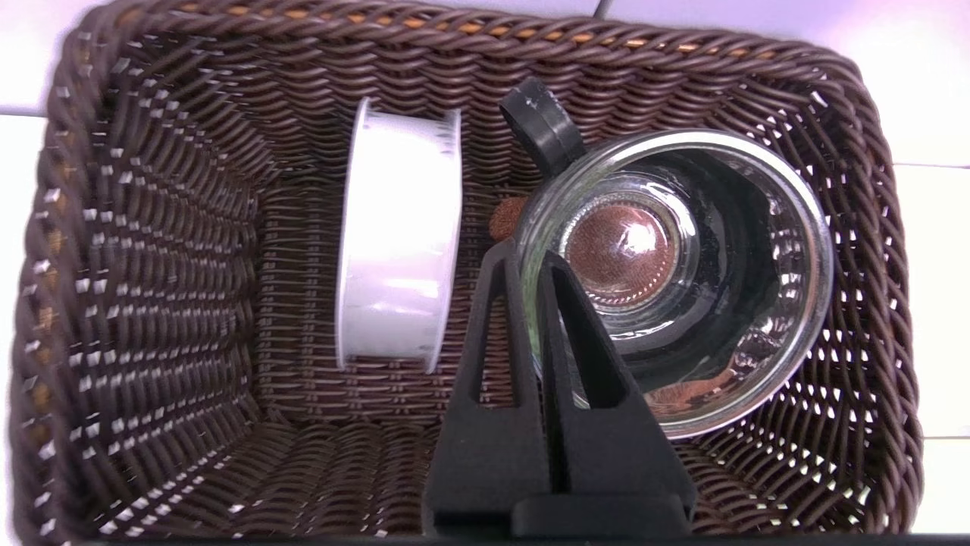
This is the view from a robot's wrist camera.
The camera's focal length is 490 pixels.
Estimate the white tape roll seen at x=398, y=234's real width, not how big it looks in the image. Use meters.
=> Around 0.039 m, I'd say.
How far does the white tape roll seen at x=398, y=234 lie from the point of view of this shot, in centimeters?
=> 16.2 cm or so.
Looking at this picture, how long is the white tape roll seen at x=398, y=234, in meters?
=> Around 0.088 m, longest side.
